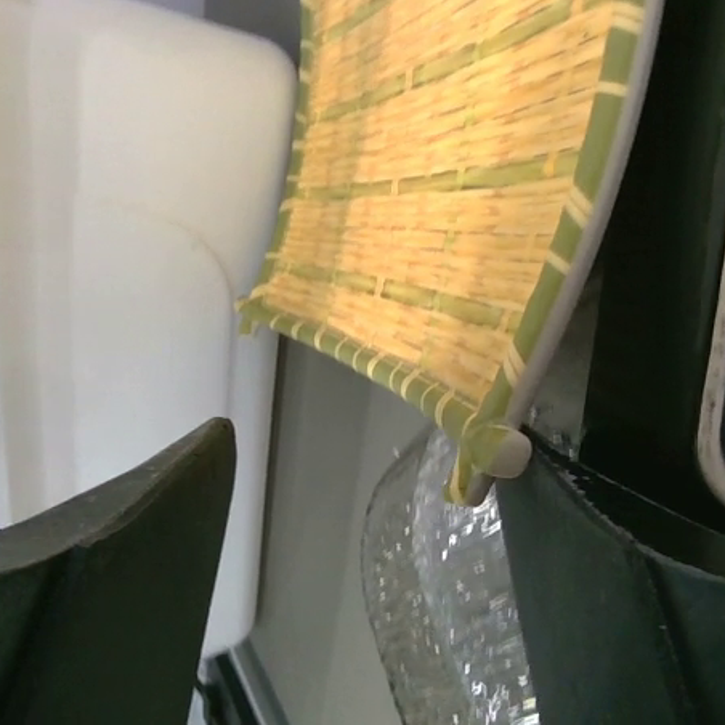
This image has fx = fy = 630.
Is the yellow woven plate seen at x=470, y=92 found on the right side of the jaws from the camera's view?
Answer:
Yep
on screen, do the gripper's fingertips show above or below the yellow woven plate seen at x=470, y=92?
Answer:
Below
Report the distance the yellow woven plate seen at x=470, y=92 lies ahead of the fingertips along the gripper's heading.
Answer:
0.078 metres
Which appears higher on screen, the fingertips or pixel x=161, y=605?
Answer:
The fingertips
